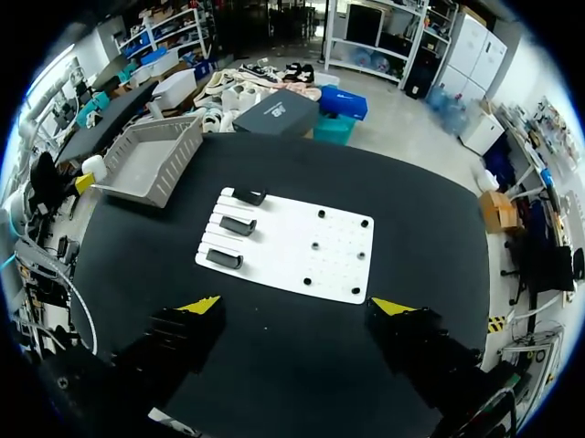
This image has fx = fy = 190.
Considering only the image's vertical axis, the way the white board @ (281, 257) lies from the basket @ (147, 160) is down.
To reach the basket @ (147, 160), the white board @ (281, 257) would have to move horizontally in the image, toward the left.
